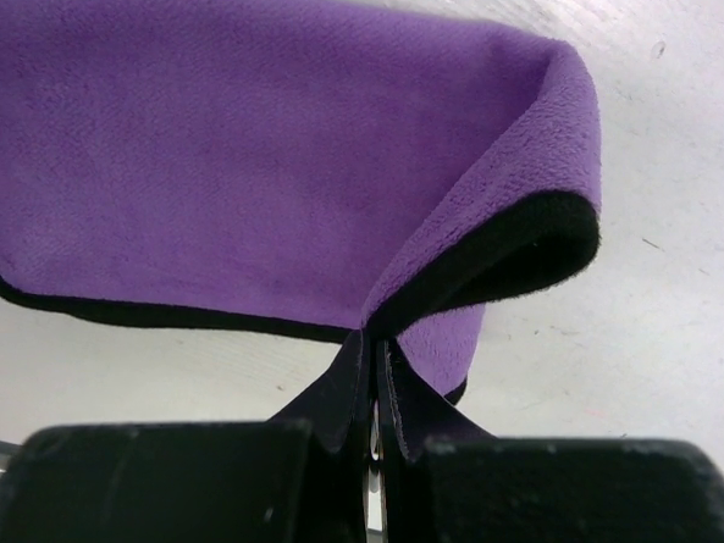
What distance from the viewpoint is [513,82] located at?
164 millimetres

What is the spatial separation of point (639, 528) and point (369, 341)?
0.10 m

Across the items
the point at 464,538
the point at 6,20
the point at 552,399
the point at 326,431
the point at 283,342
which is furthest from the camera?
the point at 552,399

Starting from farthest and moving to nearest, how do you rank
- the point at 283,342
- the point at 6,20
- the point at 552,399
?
the point at 552,399 > the point at 283,342 > the point at 6,20

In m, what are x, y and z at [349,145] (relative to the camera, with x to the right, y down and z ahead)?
(-0.004, -0.047, 0.181)

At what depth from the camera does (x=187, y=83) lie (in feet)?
0.55

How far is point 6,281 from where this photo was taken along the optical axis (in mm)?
206

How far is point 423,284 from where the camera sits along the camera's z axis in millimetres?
124

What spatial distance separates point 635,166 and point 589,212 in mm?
101

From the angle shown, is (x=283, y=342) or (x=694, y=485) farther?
(x=283, y=342)

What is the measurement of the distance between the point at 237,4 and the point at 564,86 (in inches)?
4.12

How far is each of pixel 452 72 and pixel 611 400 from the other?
21.1 cm

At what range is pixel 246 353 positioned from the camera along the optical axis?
24.7cm

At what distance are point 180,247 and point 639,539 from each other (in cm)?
19.9

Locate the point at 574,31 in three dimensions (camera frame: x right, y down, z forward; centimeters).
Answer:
(7.2, -8.2, 16.1)

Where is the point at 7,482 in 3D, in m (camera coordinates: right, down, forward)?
(-0.024, 0.014, 0.032)

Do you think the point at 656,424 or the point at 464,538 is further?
the point at 656,424

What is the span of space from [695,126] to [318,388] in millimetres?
179

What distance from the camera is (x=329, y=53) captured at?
161 mm

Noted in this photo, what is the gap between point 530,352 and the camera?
24.8 centimetres

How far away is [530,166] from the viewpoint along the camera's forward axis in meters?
0.12

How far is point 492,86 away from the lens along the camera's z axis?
0.17 meters

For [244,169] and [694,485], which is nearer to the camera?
[694,485]
